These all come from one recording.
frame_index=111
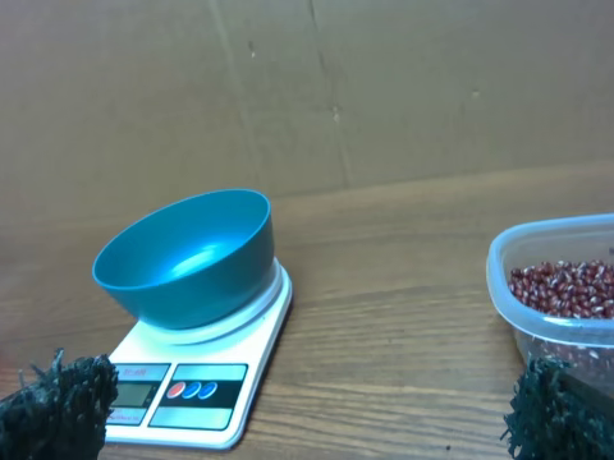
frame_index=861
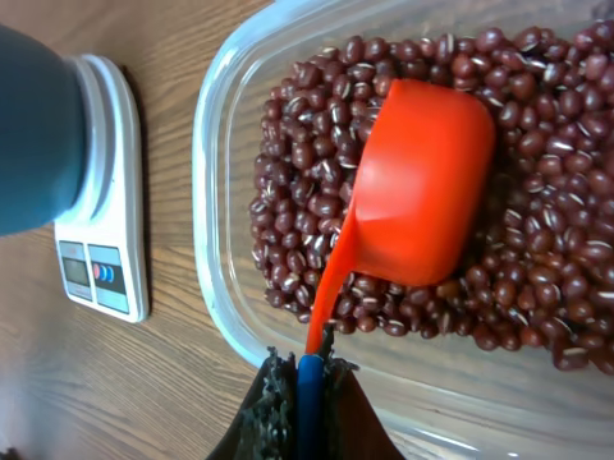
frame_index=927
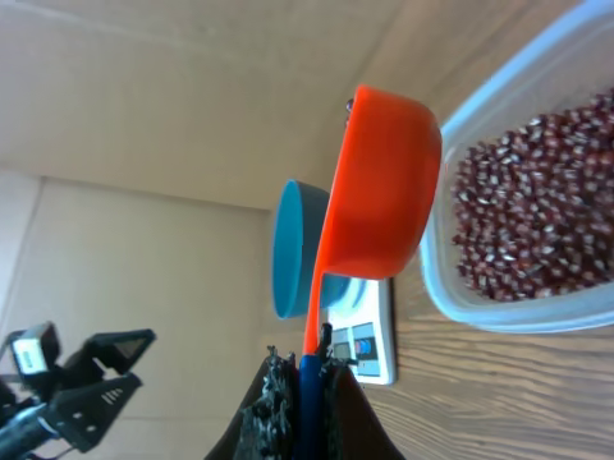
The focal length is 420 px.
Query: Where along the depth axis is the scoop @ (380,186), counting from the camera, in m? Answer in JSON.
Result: {"answer_m": 0.102}
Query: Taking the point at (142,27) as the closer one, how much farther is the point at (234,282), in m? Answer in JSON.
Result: {"answer_m": 0.703}
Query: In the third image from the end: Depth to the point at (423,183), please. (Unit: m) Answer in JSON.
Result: {"answer_m": 0.598}
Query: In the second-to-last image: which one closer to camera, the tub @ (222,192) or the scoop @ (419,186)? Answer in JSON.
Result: {"answer": "scoop"}
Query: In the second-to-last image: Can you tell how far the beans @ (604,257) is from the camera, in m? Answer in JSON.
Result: {"answer_m": 0.100}
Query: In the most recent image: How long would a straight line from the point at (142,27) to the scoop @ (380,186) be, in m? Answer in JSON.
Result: {"answer_m": 0.572}
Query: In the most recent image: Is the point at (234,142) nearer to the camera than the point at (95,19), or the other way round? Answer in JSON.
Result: {"answer": "point at (95,19)"}
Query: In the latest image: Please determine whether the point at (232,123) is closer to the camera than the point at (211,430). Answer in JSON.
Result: {"answer": true}
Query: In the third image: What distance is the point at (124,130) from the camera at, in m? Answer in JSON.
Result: {"answer_m": 0.830}
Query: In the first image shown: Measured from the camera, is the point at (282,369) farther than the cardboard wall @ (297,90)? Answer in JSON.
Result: {"answer": false}
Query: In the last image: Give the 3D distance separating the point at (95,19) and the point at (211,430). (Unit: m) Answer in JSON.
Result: {"answer_m": 1.056}
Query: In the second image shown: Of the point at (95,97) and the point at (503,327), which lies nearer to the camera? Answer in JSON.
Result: {"answer": "point at (503,327)"}
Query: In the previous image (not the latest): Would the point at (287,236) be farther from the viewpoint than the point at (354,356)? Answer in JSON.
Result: {"answer": false}
